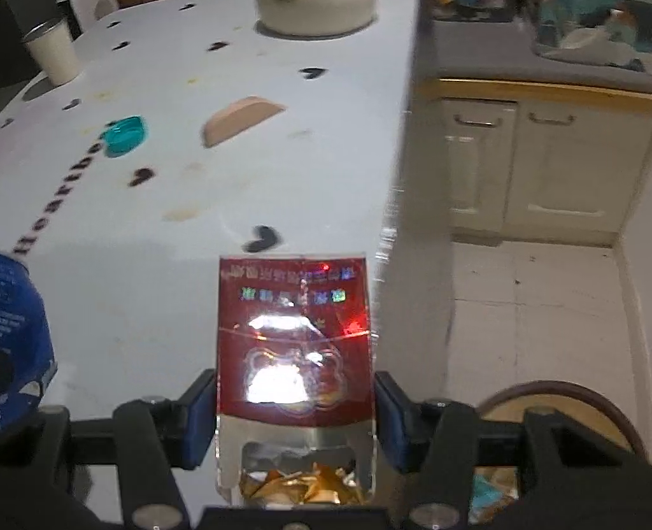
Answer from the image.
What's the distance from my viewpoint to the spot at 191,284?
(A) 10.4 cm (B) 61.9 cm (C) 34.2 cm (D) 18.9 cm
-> C
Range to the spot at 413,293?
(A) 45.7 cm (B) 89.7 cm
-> A
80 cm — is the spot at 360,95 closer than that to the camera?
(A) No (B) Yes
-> B
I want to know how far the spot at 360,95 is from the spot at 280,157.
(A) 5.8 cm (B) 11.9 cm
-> B
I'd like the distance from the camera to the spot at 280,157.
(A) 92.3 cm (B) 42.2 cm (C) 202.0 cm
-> B
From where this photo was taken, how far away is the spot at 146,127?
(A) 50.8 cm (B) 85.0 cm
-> A
